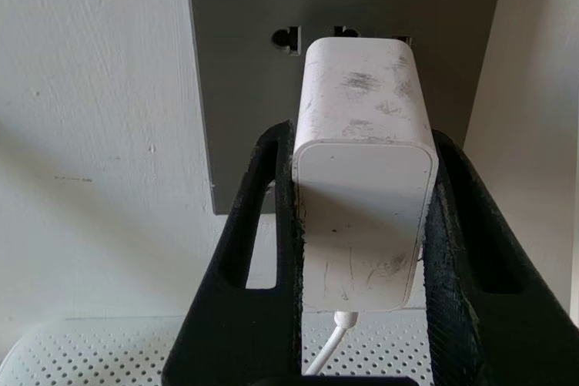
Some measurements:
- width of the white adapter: 29 millimetres
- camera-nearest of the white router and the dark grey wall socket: The dark grey wall socket
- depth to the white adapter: 104 millimetres
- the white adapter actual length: 71 millimetres
